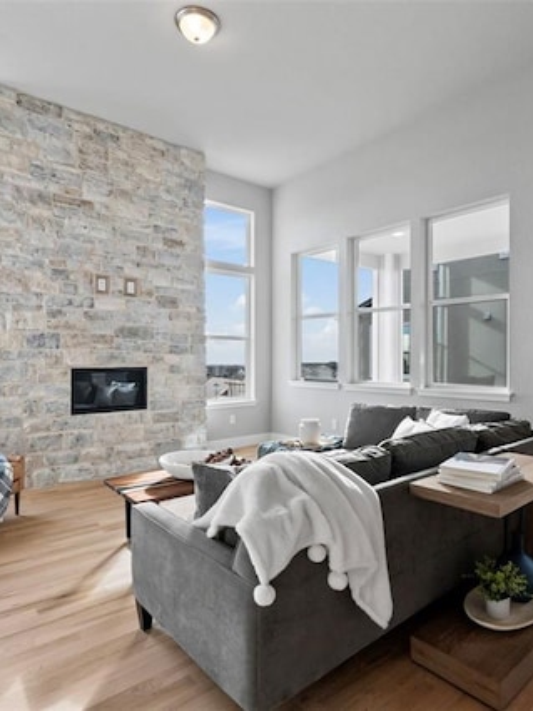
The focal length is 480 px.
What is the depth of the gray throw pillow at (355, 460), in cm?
193.7
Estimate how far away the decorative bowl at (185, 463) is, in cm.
306.6
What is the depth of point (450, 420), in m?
3.25
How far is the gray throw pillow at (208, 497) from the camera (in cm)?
182.9
